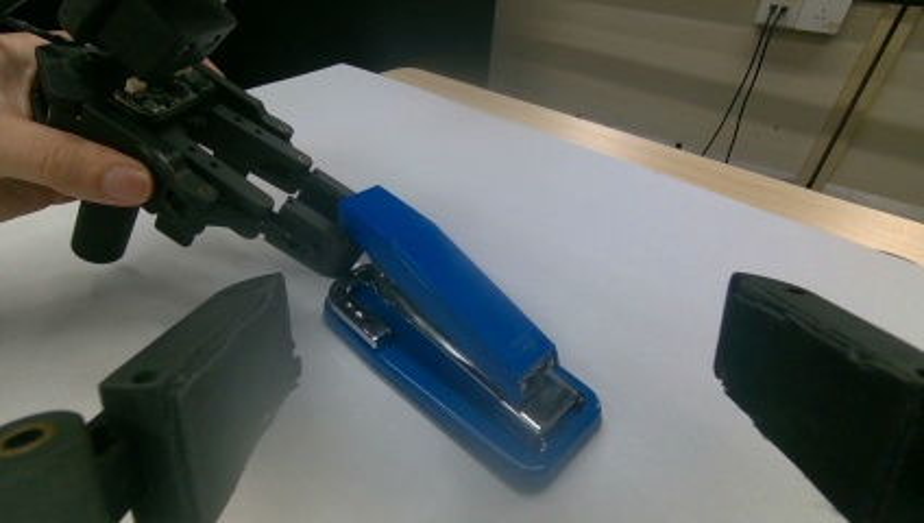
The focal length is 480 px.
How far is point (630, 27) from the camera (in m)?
1.301
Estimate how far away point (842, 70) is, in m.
1.098
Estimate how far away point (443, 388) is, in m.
0.186
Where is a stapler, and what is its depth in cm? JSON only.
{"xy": [428, 321], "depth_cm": 19.4}
